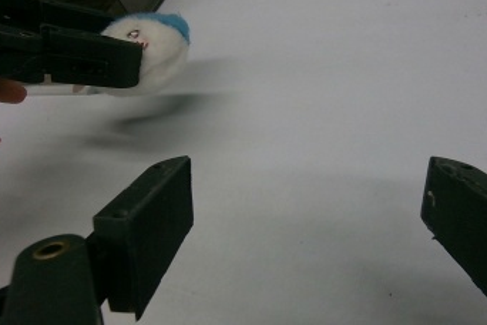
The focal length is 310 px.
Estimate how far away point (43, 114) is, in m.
0.260
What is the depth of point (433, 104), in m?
0.165
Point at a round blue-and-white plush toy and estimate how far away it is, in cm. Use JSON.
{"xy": [157, 30], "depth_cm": 16.7}
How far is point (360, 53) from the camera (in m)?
0.202
